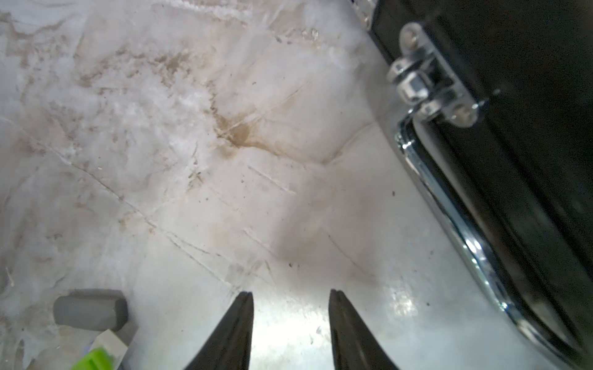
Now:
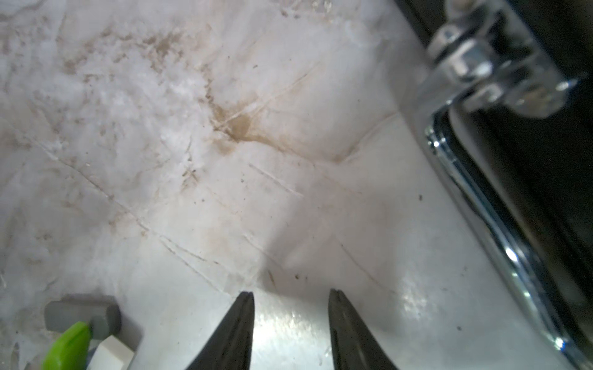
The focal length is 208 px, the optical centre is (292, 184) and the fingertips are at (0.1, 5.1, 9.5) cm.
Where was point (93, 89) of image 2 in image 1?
[107, 100]
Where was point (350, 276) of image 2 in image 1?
[336, 263]
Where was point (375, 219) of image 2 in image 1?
[357, 212]
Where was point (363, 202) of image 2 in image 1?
[347, 198]
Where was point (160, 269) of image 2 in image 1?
[166, 262]
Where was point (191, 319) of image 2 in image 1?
[195, 308]
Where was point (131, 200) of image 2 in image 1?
[140, 200]
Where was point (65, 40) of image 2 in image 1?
[82, 57]
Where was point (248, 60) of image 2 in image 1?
[248, 77]
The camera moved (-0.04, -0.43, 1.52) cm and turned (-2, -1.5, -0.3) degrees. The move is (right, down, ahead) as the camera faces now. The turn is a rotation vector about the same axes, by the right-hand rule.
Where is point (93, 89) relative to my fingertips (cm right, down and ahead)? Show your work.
Match in image 1: (107, 100)
Lens distortion: small
Corrected for the turn = (107, 100) rotated by (2, 1.5, 0.3) degrees = (114, 92)
Parallax in x = 114 − 93 = 21 px
Pixels from centre = 114 − 292 = -178 px
Depth = (focal length × move right − pixels from centre × move ahead) / parallax = (208 × (-0.04) − (-178) × 1.52) / 21 = (-8.32 − (-270.56)) / 21 = 262.24 / 21 = 12.5 cm
Right of the camera ≈ -12.0 cm
Down from the camera ≈ -5.3 cm
Offset = (right, down, depth) − fingertips = (-12.0, -5.3, 12.5) − (0.1, 5.1, 9.5) = (-12.1, -10.4, 3.0) cm
Is that point where the fingertips would close? no
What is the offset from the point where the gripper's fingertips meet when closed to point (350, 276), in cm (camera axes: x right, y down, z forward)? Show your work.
Match in image 1: (336, 263)
Lens distortion: small
Corrected for the turn = (336, 263) rotated by (2, 1.5, 0.3) degrees = (341, 255)
Parallax in y = 255 − 276 = -21 px
Pixels from centre = 255 − 184 = 71 px
Depth = (focal length × move down − pixels from centre × move ahead) / parallax = (208 × (-0.43) − 71 × 1.52) / (-21) = (-89.44 − 107.92) / (-21) = -197.36 / (-21) = 9.4 cm
Right of the camera ≈ 2.6 cm
Down from the camera ≈ 3.9 cm
Offset = (right, down, depth) − fingertips = (2.6, 3.9, 9.4) − (0.1, 5.1, 9.5) = (2.5, -1.2, -0.1) cm
Is that point where the fingertips would close? maybe
